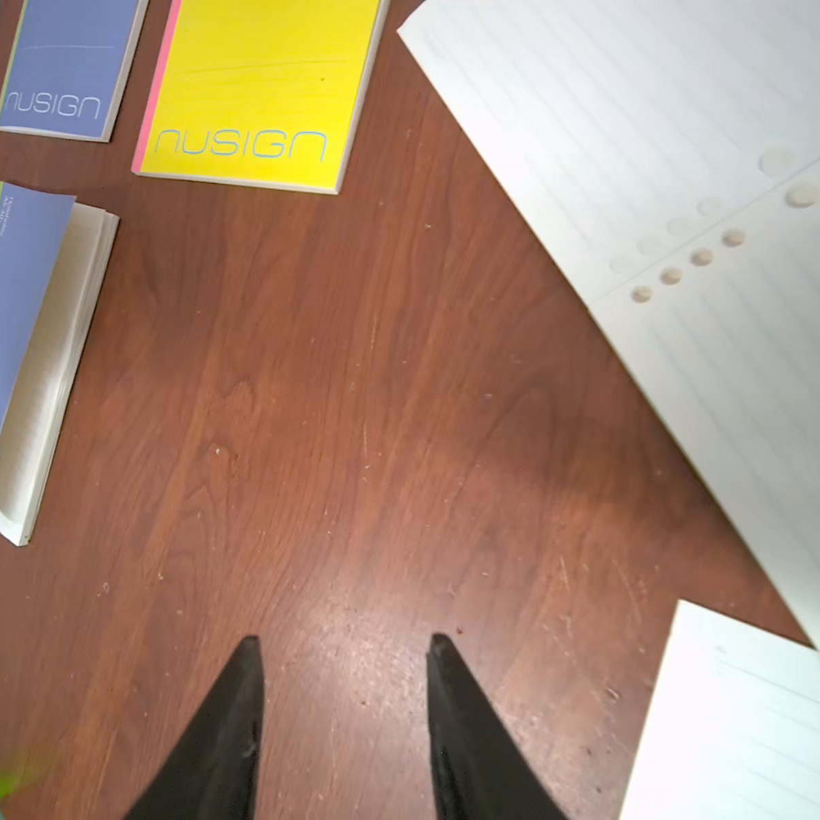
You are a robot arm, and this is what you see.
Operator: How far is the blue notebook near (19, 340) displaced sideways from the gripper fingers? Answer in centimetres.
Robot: Maybe 22.5 centimeters left.
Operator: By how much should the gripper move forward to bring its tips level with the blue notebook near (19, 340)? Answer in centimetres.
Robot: Approx. 22.5 centimeters.
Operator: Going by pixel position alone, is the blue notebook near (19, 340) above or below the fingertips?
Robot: The blue notebook near (19, 340) appears above the fingertips in the 2D image.
